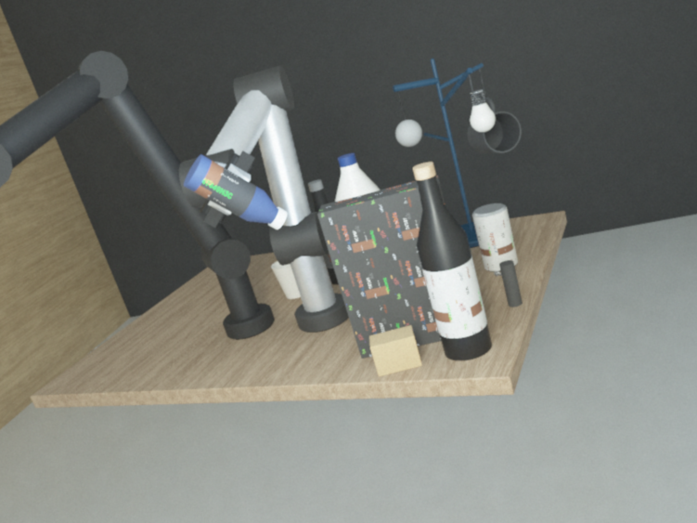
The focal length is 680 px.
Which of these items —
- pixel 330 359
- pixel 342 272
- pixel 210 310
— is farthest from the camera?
pixel 210 310

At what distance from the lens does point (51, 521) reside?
8.472 ft

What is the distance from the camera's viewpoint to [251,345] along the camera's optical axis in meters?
1.33

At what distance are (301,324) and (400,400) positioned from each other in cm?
148.3

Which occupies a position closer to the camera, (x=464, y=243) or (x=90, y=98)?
(x=464, y=243)

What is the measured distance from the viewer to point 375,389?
3.475 ft

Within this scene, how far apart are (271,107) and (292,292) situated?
0.43 metres

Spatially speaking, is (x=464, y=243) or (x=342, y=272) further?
(x=342, y=272)

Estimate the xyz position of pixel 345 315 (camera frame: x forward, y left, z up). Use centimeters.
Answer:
(130.8, 0.5, -10.3)

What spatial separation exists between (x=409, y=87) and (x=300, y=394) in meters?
0.70

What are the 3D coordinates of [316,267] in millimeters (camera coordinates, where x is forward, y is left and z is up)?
(1283, 61, -11)

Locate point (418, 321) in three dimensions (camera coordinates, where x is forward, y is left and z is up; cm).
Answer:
(111.3, -11.4, -9.9)

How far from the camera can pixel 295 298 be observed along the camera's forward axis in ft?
4.96

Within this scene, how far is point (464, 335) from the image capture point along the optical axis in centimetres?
102.4

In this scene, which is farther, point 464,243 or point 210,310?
point 210,310

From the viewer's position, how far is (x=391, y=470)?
7.527ft

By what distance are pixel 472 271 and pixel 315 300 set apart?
0.38 metres

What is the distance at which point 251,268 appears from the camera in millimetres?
1827

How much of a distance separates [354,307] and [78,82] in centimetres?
59.7

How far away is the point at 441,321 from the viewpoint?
103.4cm

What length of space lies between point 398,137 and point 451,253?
21.09 inches

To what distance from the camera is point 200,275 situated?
74.97 inches

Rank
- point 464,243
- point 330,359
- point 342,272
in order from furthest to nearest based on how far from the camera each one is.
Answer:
1. point 330,359
2. point 342,272
3. point 464,243
